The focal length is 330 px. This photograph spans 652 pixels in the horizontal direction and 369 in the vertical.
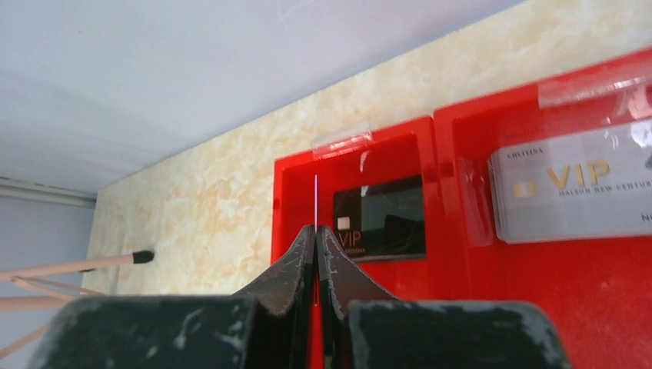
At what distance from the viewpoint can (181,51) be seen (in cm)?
30.5

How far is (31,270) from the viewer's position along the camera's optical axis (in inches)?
18.78

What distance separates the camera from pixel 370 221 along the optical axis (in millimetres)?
243

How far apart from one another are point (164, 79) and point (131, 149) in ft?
0.73

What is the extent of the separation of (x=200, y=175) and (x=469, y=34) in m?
0.37

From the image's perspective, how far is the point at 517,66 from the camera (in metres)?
0.23

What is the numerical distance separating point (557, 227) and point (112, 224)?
694mm

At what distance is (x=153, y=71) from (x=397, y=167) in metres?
0.27

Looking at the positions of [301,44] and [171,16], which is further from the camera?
[301,44]

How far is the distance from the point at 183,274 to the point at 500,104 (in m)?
0.42

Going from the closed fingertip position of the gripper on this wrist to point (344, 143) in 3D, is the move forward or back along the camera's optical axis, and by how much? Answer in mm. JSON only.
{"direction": "forward", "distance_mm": 62}

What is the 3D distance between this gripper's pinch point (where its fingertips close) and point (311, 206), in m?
0.10

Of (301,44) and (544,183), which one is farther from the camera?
(301,44)

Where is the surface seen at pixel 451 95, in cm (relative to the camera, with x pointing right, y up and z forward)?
(9.7, 7.0, 25.6)

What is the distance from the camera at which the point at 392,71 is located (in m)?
0.29

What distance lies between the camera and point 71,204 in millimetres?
718

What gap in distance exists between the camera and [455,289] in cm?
15.2

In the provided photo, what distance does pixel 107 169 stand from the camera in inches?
23.42

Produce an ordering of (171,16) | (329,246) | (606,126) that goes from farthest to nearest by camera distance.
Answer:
1. (171,16)
2. (606,126)
3. (329,246)

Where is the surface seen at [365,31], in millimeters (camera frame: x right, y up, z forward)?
(33, 131, 280)

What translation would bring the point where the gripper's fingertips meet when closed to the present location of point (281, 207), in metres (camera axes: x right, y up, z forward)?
(-0.027, 0.006, 0.081)

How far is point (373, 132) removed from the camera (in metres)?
0.20

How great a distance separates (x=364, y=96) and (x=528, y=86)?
0.575 ft

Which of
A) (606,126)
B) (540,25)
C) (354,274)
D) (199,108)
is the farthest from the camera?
(199,108)

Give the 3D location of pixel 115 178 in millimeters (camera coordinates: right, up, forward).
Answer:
(-409, 16, 641)

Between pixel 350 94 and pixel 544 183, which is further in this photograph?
pixel 350 94

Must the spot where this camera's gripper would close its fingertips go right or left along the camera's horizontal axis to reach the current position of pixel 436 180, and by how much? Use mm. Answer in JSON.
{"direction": "right", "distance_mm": 59}
